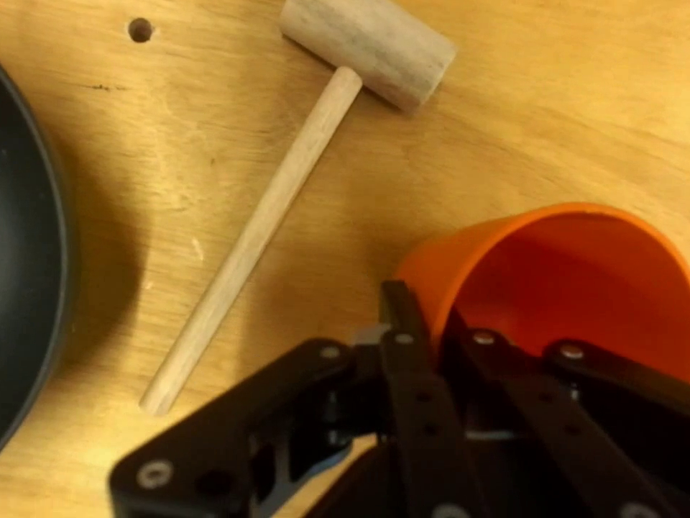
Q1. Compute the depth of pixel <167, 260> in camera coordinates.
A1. I'd estimate 215 mm.

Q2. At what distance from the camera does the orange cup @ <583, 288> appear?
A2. It's roughly 190 mm from the lens.

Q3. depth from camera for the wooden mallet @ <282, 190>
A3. Approximately 204 mm.

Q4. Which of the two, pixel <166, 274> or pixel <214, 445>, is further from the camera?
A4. That's pixel <166, 274>.

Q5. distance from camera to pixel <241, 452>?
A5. It's 89 mm away.

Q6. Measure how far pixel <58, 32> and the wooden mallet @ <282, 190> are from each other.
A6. I'd say 109 mm.

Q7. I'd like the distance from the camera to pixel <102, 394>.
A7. Approximately 213 mm.

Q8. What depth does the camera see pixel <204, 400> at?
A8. 219 mm, roughly.

